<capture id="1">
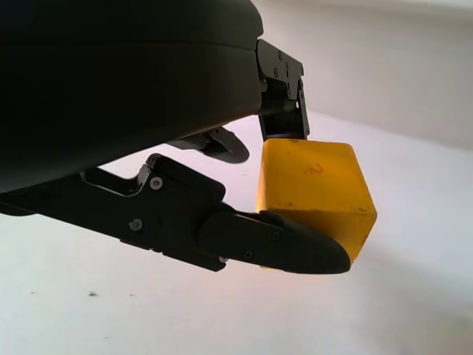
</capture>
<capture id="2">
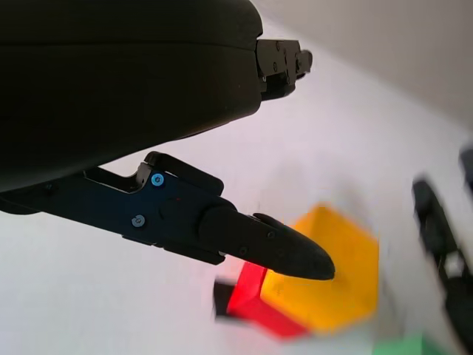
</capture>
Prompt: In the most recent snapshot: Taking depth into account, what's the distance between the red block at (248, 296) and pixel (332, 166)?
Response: 18.9 centimetres.

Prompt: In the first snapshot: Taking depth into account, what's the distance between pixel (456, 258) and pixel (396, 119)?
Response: 23.8 centimetres.

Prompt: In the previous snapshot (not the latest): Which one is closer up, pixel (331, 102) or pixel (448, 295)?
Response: Pixel (448, 295).

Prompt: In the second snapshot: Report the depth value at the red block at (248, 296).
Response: 17.5 centimetres.

